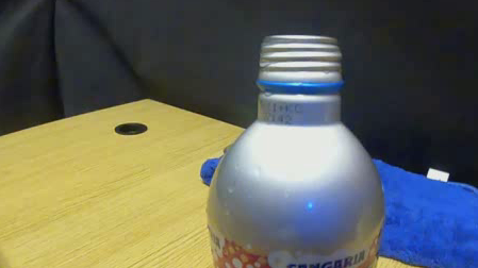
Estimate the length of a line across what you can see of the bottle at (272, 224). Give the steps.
Actual size ≈ 4.9 cm
Endpoints: (209, 224), (381, 224)
Apparent size = 381 − 209 = 172 px
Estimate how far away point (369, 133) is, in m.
0.465
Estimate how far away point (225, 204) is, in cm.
9.1
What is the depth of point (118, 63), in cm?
54.2
